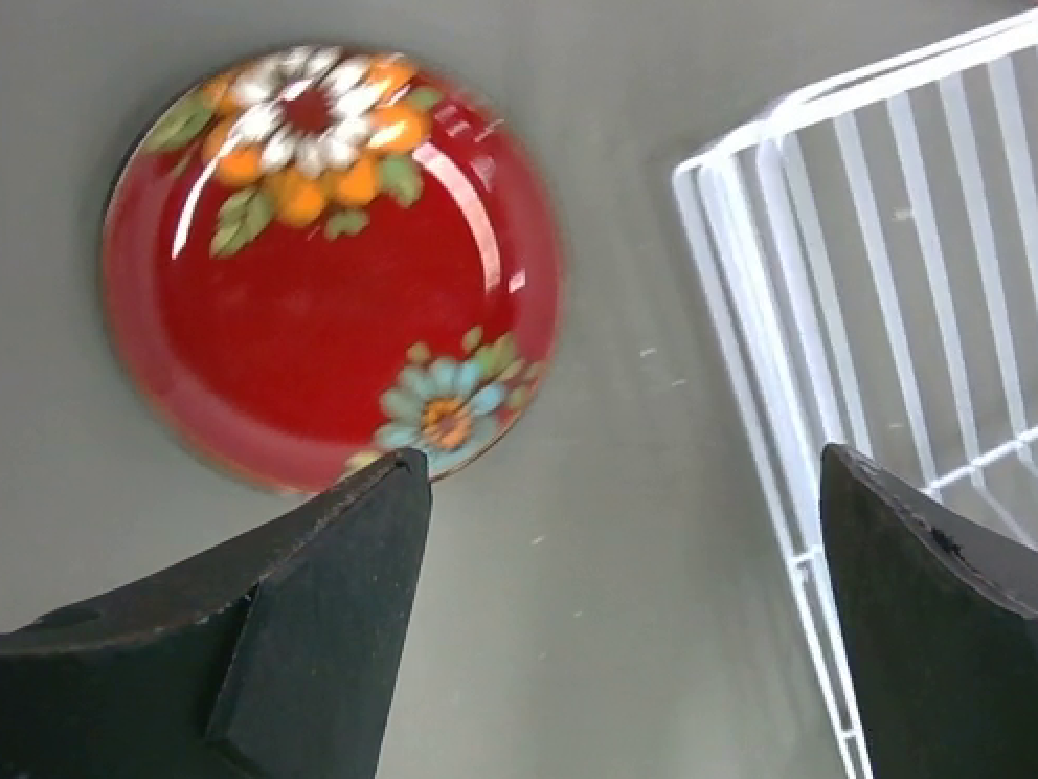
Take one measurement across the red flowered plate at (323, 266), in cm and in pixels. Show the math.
Physical size: about 15.4 cm
Edge pixels: (101, 269), (559, 269)
Apparent size = 559 - 101 = 458 px
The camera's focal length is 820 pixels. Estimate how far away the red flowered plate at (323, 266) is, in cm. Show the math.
Depth = focal length * physical size / apparent size = 820 * 15.4 / 458 = 27.6 cm
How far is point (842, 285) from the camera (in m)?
0.393
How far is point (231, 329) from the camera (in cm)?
28.1
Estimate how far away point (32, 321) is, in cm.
26.5
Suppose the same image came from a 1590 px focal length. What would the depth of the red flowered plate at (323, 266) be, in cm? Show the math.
Depth = focal length * physical size / apparent size = 1590 * 15.4 / 458 = 53.5 cm
